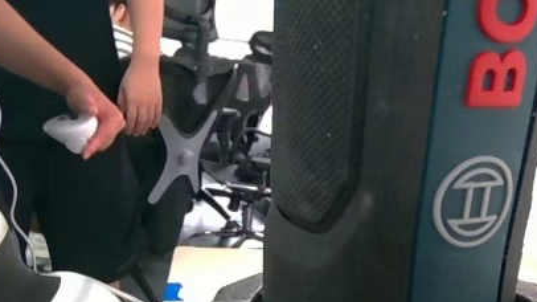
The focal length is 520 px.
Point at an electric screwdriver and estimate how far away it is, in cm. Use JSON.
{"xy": [419, 24], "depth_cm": 5.3}
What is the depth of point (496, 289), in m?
0.068
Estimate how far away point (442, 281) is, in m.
0.062
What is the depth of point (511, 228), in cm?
6.4
